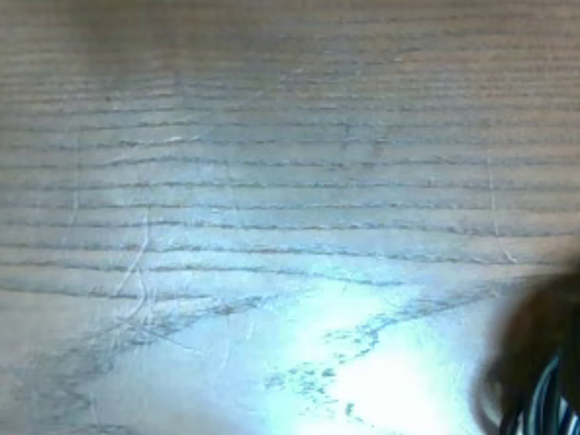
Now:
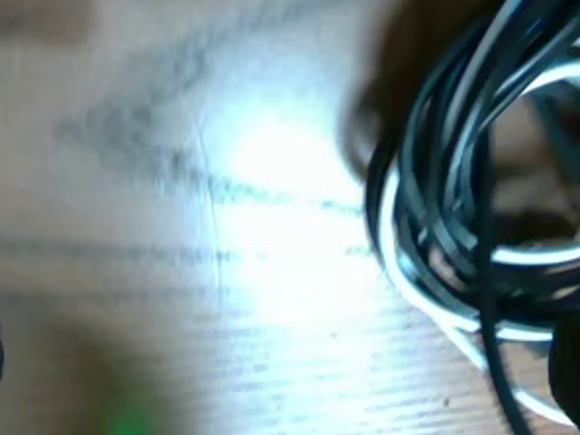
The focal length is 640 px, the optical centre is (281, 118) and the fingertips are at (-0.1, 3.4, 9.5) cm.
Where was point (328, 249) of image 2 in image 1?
out of view
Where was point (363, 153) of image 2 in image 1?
[490, 415]
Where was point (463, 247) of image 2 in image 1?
out of view
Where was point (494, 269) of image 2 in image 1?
out of view
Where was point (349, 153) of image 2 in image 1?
[478, 413]
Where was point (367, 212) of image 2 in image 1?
out of view
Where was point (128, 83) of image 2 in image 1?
[322, 351]
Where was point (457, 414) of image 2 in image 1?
out of view
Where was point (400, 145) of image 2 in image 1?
[526, 418]
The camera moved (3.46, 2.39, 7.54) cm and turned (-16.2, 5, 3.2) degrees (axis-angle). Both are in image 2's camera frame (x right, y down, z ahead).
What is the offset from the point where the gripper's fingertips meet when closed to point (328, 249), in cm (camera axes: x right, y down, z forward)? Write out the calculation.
In image 1: out of view, so can't triangulate
Depth ≈ 18.9 cm
Right of the camera = (x − centre x) × depth ÷ focal length = (328 − 281) × 18.9 ÷ 640 = 1.4 cm
Down from the camera = (y − centre y) × depth ÷ focal length = (249 − 118) × 18.9 ÷ 640 = 3.9 cm
From the fingertips = (right, down, depth) − fingertips = (1.4, 3.9, 18.9) − (-0.1, 3.4, 9.5) = (1.5, 0.5, 9.4) cm
Between the fingers? no
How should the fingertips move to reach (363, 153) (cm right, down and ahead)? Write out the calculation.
In image 1: (490, 415)
Lens distortion: small
With the camera's turn undone = (490, 415) rotated by (16.2, -5, -3.2) degrees = (425, 203)
Shift in x = 425 − 363 = 62 px
Pixels from centre = 425 − 281 = 144 px
Depth = (focal length × move right − pixels from centre × move ahead) ÷ shift = (640 × 3.46 − 144 × 7.54) ÷ 62 = (2214.4 − 1085.76) ÷ 62 = 1128.64 ÷ 62 = 18.2 cm
Right of the camera = (x − centre x) × depth ÷ focal length = (363 − 281) × 18.2 ÷ 640 = 2.3 cm
Down from the camera = (y − centre y) × depth ÷ focal length = (153 − 118) × 18.2 ÷ 640 = 1.0 cm
From the fingertips = (right, down, depth) − fingertips = (2.3, 1.0, 18.2) − (-0.1, 3.4, 9.5) = (2.4, -2.4, 8.7) cm
Between the fingers? no
